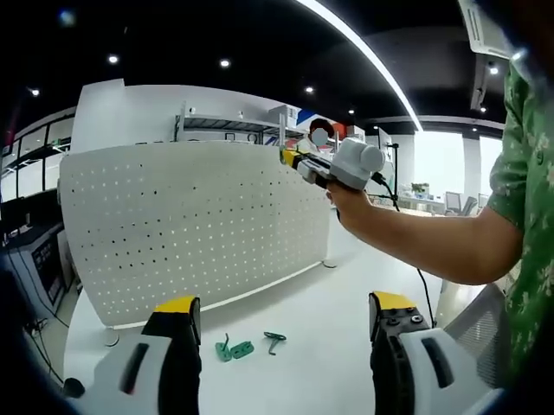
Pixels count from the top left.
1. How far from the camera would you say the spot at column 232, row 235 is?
Roughly 38.8 centimetres from the viewpoint.
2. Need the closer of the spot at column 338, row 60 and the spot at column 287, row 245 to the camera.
The spot at column 287, row 245, by the look of it.
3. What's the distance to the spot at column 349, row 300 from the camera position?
Estimated at 40.6 centimetres.
